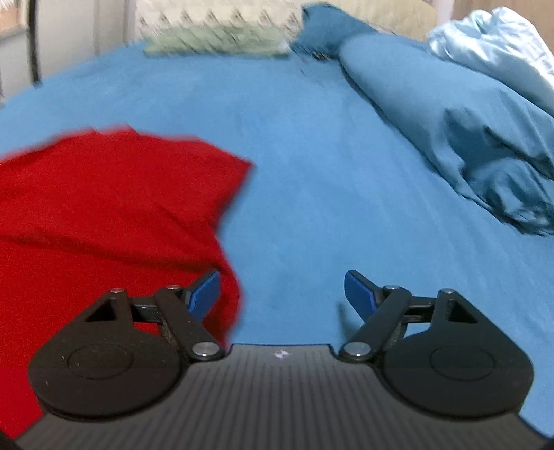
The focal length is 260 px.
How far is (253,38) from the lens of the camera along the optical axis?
874 mm

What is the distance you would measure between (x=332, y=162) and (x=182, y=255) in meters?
0.200

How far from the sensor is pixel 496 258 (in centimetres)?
20.0

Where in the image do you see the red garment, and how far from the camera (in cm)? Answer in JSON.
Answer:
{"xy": [104, 208], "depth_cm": 18.8}

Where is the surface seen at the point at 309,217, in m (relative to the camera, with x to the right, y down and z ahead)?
(0.024, 0.001, 0.216)

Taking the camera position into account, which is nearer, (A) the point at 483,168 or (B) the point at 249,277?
(B) the point at 249,277

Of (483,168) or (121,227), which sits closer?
(121,227)

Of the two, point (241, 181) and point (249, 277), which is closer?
point (249, 277)

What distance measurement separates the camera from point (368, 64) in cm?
51.9

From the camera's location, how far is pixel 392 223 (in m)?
0.221

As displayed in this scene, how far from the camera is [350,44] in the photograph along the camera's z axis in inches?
28.75

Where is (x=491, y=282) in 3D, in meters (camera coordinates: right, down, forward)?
(0.200, 0.062, 0.177)

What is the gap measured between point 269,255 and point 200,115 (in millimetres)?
281

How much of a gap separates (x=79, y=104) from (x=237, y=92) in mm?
356

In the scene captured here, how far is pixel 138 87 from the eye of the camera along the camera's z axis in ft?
1.533

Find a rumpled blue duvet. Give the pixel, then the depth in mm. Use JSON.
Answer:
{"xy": [467, 138], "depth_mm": 265}

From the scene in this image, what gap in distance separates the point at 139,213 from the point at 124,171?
7.2cm

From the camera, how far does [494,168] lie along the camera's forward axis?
0.258m

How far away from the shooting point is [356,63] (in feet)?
1.950
